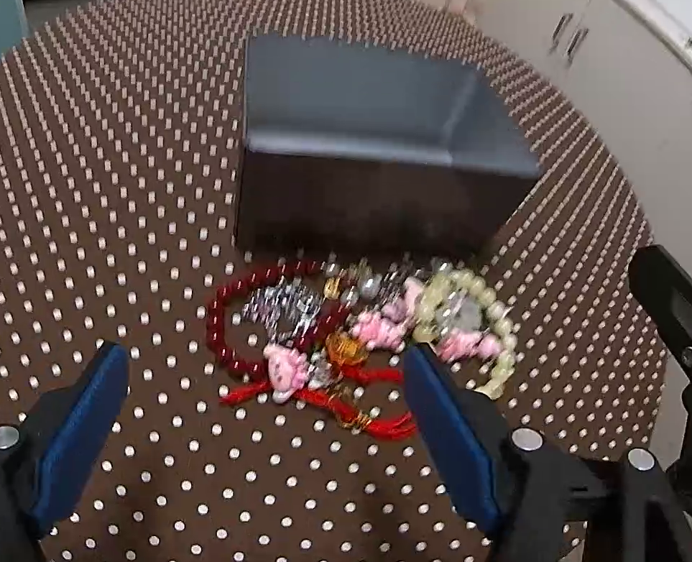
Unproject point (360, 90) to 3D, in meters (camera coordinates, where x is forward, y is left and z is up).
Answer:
(0.251, -0.012, 0.114)

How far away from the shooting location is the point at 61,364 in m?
0.161

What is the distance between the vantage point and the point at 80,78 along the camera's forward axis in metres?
0.251

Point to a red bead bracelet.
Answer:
[226,321]

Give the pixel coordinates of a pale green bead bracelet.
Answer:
(470,317)

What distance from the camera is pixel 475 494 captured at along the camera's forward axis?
74 mm

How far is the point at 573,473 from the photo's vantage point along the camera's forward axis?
7.3cm

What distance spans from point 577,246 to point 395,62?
0.179 meters

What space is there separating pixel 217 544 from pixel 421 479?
0.295ft

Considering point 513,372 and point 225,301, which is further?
point 513,372

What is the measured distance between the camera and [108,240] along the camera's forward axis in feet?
0.647

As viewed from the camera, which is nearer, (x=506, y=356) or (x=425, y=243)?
(x=506, y=356)

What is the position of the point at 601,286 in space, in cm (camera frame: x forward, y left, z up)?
(27.4, -18.1, -0.8)

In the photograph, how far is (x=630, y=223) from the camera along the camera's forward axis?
1.065 feet

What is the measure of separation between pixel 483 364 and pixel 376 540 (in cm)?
10.2

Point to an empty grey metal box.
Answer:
(374, 146)

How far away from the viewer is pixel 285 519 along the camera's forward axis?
0.159m

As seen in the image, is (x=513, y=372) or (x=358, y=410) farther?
(x=513, y=372)

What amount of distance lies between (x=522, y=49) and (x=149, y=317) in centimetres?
130.2

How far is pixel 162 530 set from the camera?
14.2cm

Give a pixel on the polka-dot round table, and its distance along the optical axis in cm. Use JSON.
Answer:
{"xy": [94, 231], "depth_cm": 19.7}
